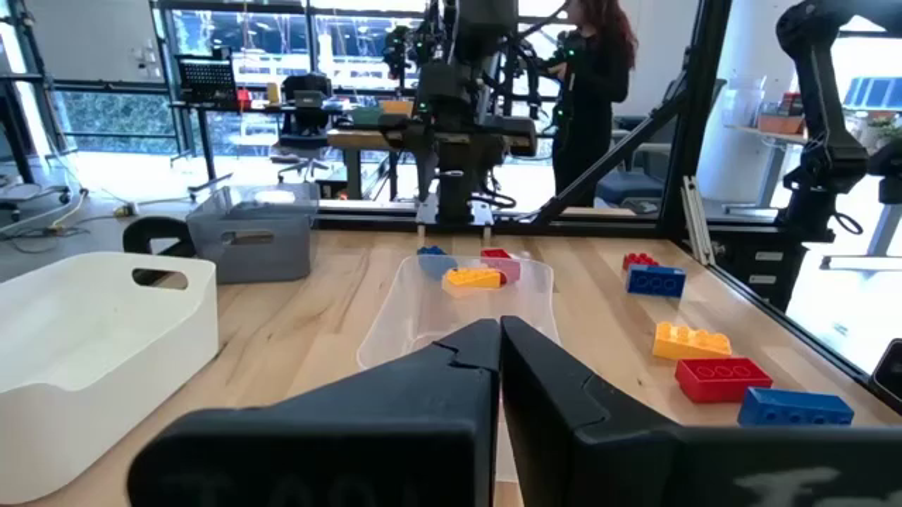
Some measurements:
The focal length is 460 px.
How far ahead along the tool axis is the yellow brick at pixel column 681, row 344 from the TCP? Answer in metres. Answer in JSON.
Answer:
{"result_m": 0.281}
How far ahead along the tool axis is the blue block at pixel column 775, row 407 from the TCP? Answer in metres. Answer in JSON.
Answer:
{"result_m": 0.180}
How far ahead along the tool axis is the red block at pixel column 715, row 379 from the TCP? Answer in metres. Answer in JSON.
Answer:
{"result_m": 0.222}
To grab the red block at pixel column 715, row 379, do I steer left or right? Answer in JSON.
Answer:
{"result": "right"}
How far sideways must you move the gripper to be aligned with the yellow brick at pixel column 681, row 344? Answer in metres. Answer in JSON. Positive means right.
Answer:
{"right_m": 0.203}
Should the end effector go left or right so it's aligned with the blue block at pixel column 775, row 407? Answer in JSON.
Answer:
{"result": "right"}
